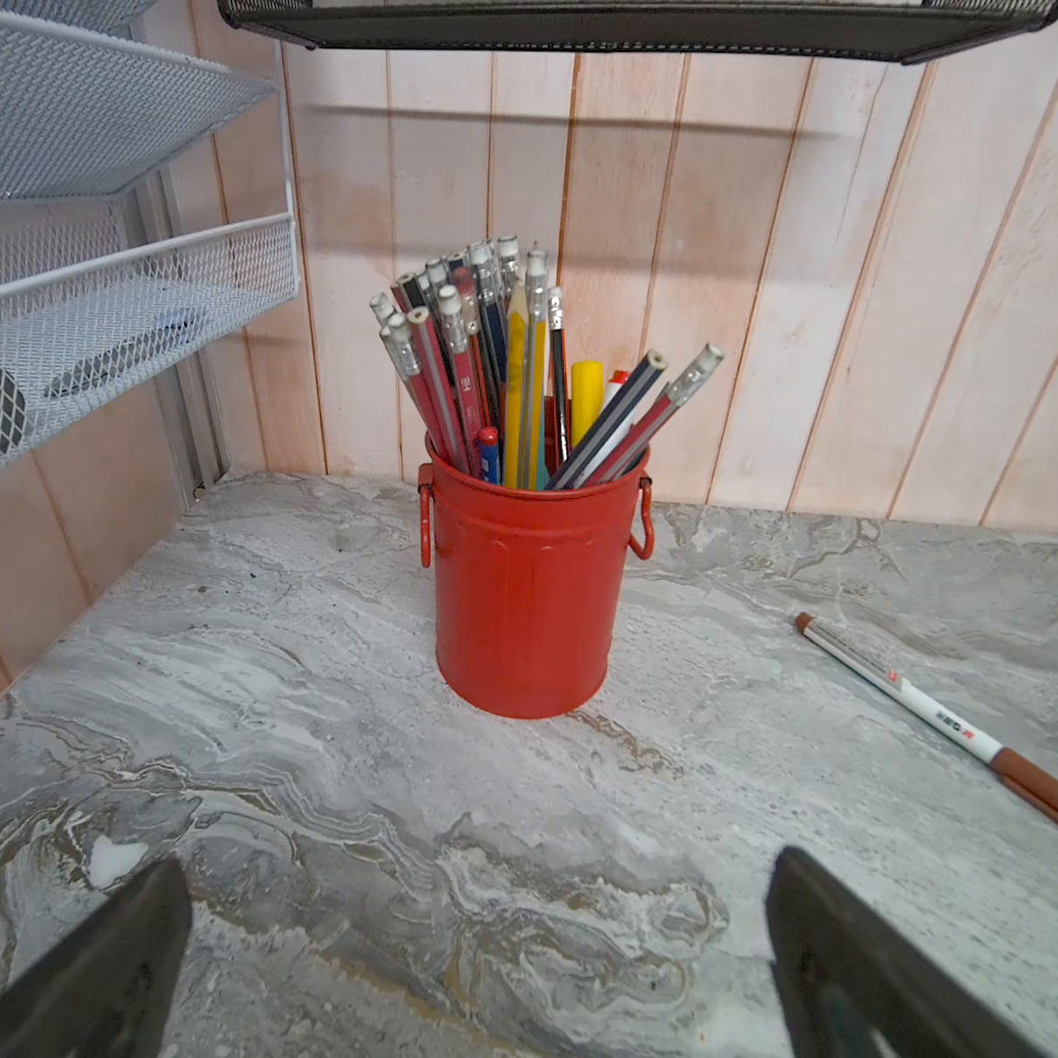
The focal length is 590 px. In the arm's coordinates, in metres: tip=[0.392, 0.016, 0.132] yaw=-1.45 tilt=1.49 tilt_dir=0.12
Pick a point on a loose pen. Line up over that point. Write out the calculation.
Loose pen: at (962, 733)
Spot straight below the gripper: below the image
Offset right in the image: about 0.219 m
Offset up in the image: about 0.131 m
Image right, in the arm's axes = (cos(yaw), sin(yaw)) = (cos(-1.45), sin(-1.45)) = (0.121, -0.993)
Image up, in the arm's axes = (-sin(yaw), cos(yaw)) = (0.993, 0.121)
Move = offset right * image right + offset up * image up = 0.219 * (0.121, -0.993) + 0.131 * (0.993, 0.121) = (0.157, -0.202) m
Goal = tip + move = (0.392, 0.016) + (0.157, -0.202) = (0.549, -0.186) m
Distance to move = sqrt(0.157^2 + (-0.202)^2) = 0.256 m
Lined up before moving (within 0.02 m)? 0.256 >= 0.02, so no
